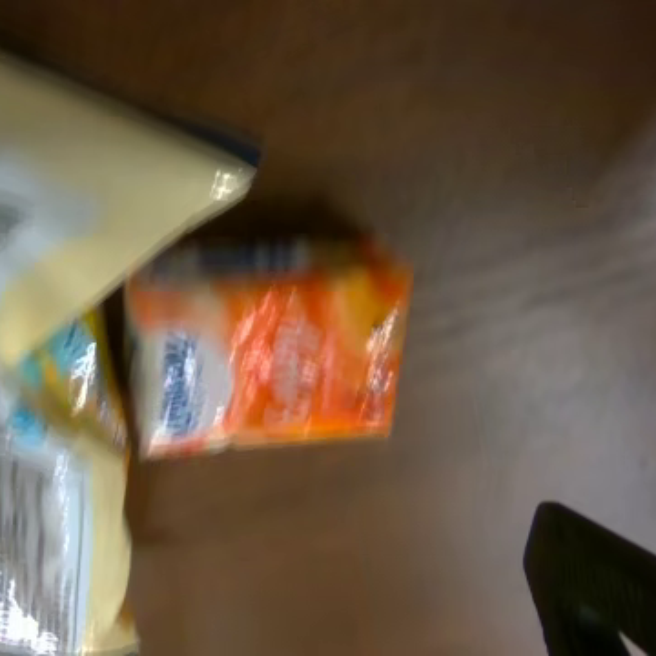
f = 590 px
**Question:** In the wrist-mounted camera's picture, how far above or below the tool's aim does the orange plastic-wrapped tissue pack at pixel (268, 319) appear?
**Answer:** 8 mm up

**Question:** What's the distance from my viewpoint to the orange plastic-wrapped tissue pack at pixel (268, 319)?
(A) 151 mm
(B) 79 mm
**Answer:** A

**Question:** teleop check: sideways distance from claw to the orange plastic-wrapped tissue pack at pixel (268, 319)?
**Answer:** 8 mm right

